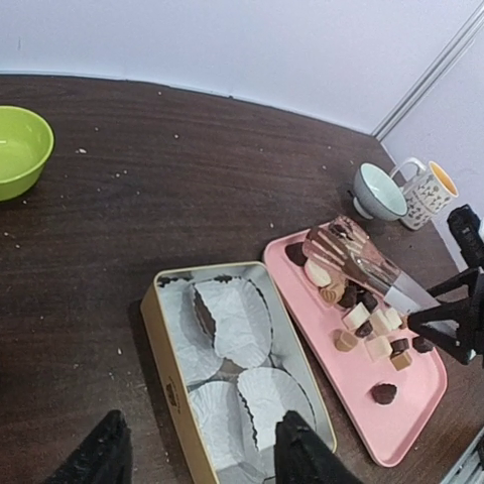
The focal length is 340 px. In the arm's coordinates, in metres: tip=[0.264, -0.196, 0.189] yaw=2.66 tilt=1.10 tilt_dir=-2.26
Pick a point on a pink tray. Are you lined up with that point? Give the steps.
Pink tray: at (389, 429)
Where the gripper would land if lowered straight down: (117, 448)
Error right in the image ≈ 0.311 m
Error up in the image ≈ 0.012 m
Image right, in the arm's axes = (cos(yaw), sin(yaw)) = (cos(2.66), sin(2.66)) = (-0.886, 0.463)
Image up, in the arm's axes = (-sin(yaw), cos(yaw)) = (-0.463, -0.886)
Move = error right × image right + error up × image up = 0.311 × (-0.886, 0.463) + 0.012 × (-0.463, -0.886) = (-0.281, 0.133) m
New position = tip + move = (0.264, -0.196) + (-0.281, 0.133) = (-0.017, -0.063) m
Length of the move = √((-0.281)² + 0.133²) = 0.311 m
Lined up (within 0.02 m)? 0.311 ≥ 0.02, so no
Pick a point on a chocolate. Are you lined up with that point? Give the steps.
Chocolate: at (385, 392)
Where the gripper would land if lowered straight down: (117, 448)
Error right in the image ≈ 0.290 m
Error up in the image ≈ 0.054 m
Image right, in the arm's axes = (cos(yaw), sin(yaw)) = (cos(2.66), sin(2.66)) = (-0.886, 0.463)
Image up, in the arm's axes = (-sin(yaw), cos(yaw)) = (-0.463, -0.886)
Move = error right × image right + error up × image up = 0.290 × (-0.886, 0.463) + 0.054 × (-0.463, -0.886) = (-0.282, 0.086) m
New position = tip + move = (0.264, -0.196) + (-0.282, 0.086) = (-0.018, -0.110) m
Length of the move = √((-0.282)² + 0.086²) = 0.295 m
Lined up (within 0.02 m)? 0.295 ≥ 0.02, so no
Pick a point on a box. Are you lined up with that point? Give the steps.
Box: at (286, 347)
Where the gripper would land if lowered straight down: (117, 448)
Error right in the image ≈ 0.141 m
Error up in the image ≈ 0.095 m
Image right, in the arm's axes = (cos(yaw), sin(yaw)) = (cos(2.66), sin(2.66)) = (-0.886, 0.463)
Image up, in the arm's axes = (-sin(yaw), cos(yaw)) = (-0.463, -0.886)
Move = error right × image right + error up × image up = 0.141 × (-0.886, 0.463) + 0.095 × (-0.463, -0.886) = (-0.169, -0.019) m
New position = tip + move = (0.264, -0.196) + (-0.169, -0.019) = (0.095, -0.215) m
Length of the move = √((-0.169)² + (-0.019)²) = 0.170 m
Lined up (within 0.02 m)? 0.170 ≥ 0.02, so no
